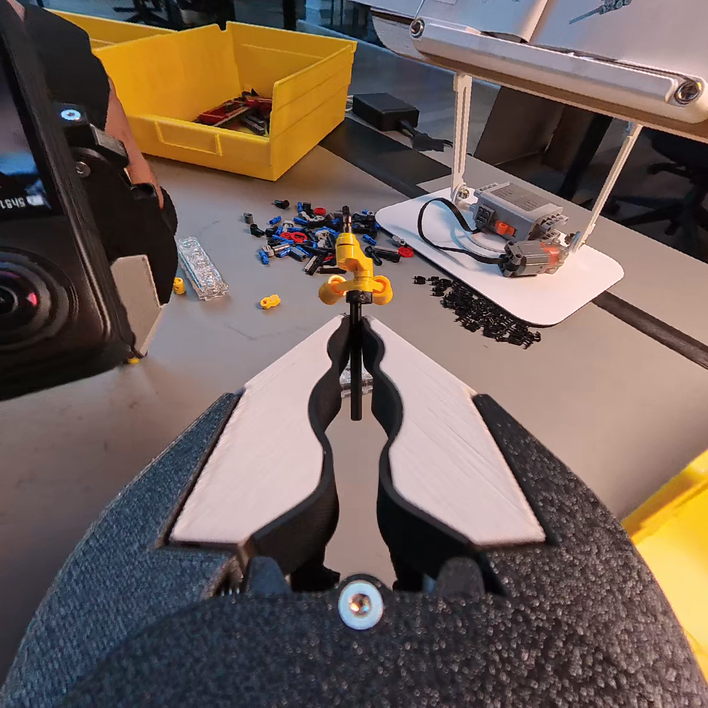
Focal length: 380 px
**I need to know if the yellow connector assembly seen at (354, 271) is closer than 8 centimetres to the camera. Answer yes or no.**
No

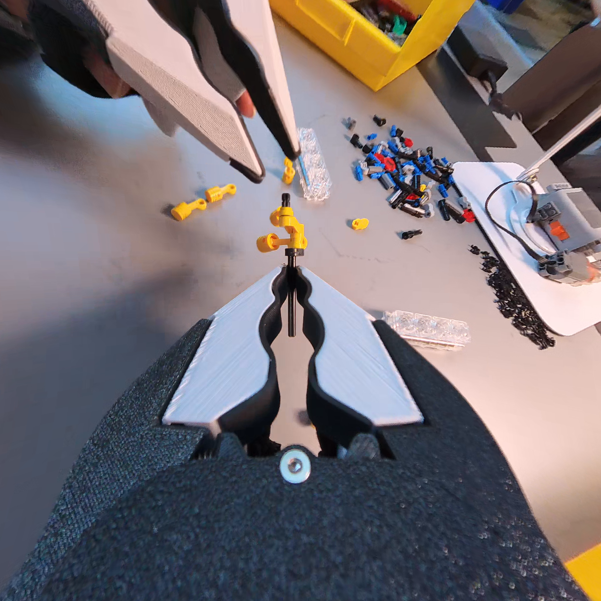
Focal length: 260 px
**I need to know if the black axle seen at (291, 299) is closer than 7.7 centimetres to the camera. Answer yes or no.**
No

